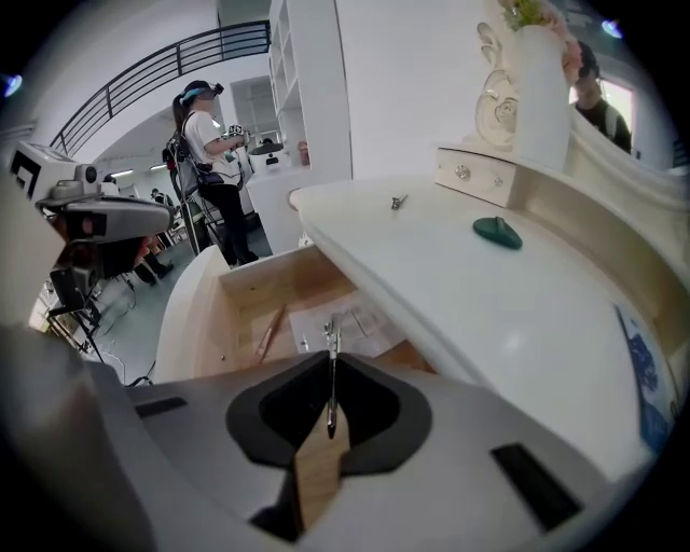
Q1. Let me know the depth of the thin silver metal pin seen at [331, 394]. Tell me briefly. Write "None" for anything that's not in the picture.
A1. Somewhere near 9.9 centimeters.

Q2. Could you estimate how far the surface at [250, 331] is from the camera? Answer in a sentence.
A2. I'd say 22.5 centimeters.

Q3. How far is the surface at [376, 327] from me, looking through this camera? Answer in a sentence.
A3. I'd estimate 21.3 centimeters.

Q4. Is it the surface at [482, 342] or the slim wooden stick that's closer to the camera? Tell me briefly. Write "None" for anything that's not in the picture.
A4. Should be the surface at [482, 342].

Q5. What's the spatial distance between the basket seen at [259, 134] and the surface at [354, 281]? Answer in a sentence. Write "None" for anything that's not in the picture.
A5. None

